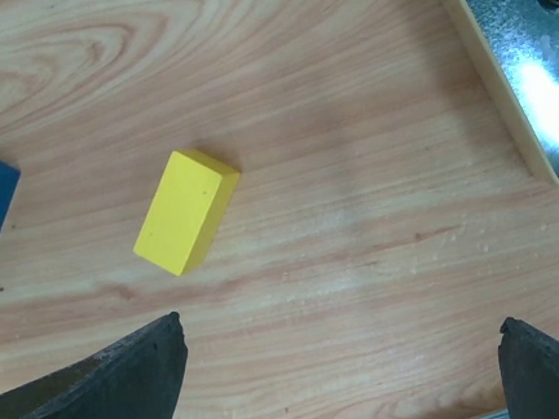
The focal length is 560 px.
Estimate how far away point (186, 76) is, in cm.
25.2
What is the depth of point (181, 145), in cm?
26.0
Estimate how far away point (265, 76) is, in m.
0.248
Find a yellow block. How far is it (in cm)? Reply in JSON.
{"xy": [197, 184], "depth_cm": 23.6}
